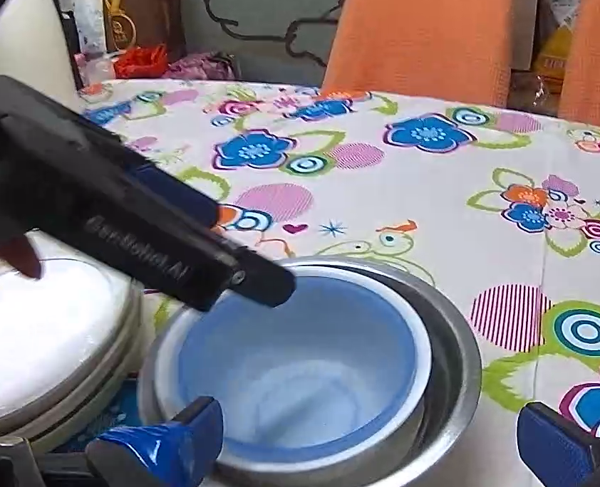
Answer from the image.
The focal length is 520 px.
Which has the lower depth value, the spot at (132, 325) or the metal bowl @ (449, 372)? metal bowl @ (449, 372)
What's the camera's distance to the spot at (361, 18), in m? 0.988
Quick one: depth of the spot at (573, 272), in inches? 12.3
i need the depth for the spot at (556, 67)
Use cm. 113.1
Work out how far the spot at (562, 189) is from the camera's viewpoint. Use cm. 39.9
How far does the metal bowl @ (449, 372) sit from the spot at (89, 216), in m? 0.140
